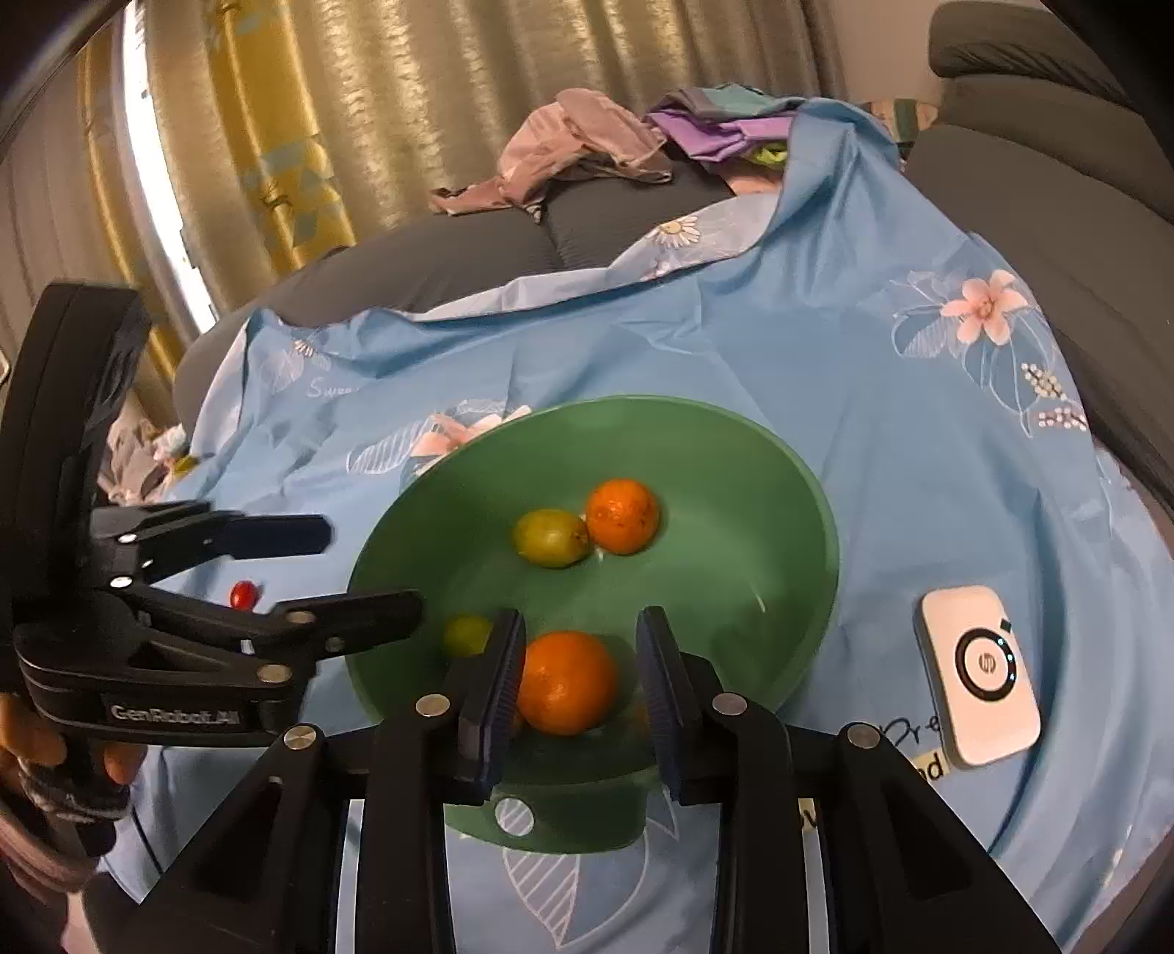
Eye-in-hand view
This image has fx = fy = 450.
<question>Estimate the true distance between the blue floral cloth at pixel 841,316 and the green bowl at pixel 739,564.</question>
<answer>40.3 cm</answer>
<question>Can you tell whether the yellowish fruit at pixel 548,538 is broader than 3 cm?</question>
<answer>yes</answer>
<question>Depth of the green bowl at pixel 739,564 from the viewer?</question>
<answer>22.2 cm</answer>
